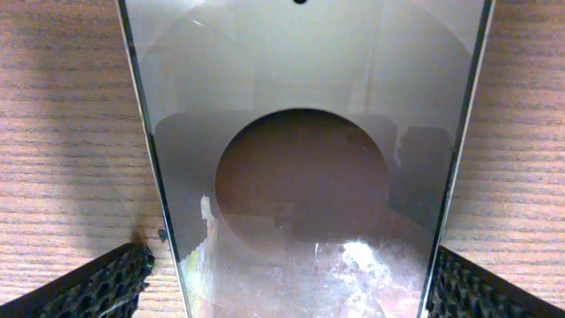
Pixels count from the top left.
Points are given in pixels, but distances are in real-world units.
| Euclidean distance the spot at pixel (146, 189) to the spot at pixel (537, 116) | 11.3 cm. |
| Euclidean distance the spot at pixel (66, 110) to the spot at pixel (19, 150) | 2.1 cm. |
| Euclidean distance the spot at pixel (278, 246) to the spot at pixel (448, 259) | 5.1 cm. |
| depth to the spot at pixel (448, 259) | 8.4 cm. |
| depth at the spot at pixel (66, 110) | 7.8 cm. |
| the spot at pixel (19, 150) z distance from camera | 8.2 cm. |
